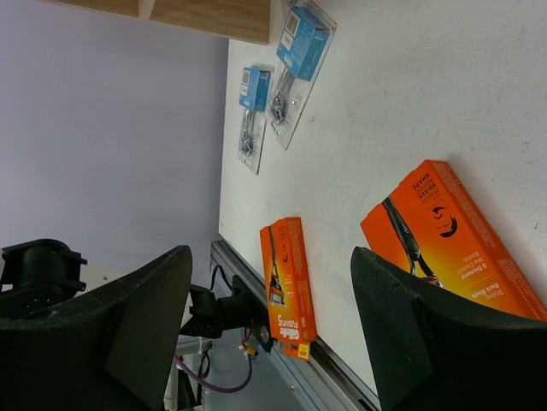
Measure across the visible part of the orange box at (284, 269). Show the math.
Real size ≈ 19.6 cm
Opposite edges: (278, 221), (297, 356)
Apparent size = √((297 − 278)² + (356 − 221)²) = 136 px
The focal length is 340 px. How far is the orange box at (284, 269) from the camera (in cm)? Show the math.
Depth = focal length × real size / apparent size = 340 × 19.6 / 136 = 49.0 cm
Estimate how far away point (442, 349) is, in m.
0.07
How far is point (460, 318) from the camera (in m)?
0.07
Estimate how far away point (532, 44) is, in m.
0.22
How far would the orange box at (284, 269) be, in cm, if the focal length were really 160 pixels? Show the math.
Depth = focal length × real size / apparent size = 160 × 19.6 / 136 = 23.1 cm
